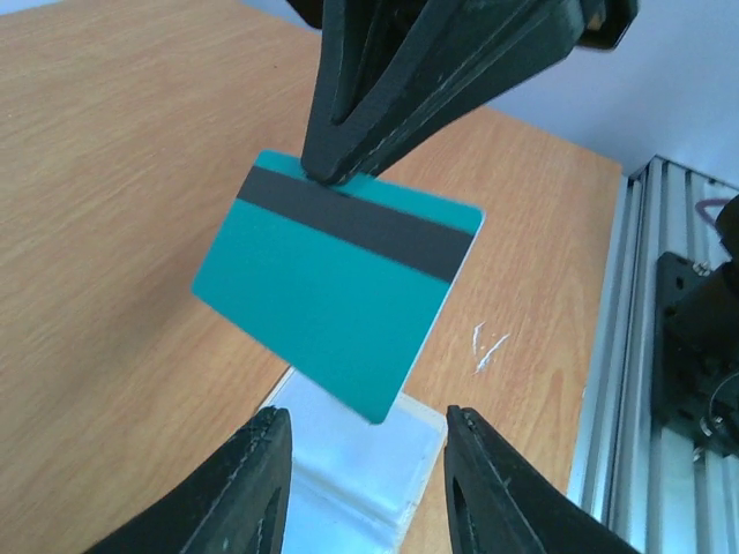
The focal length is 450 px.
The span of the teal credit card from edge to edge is 2.1 inches.
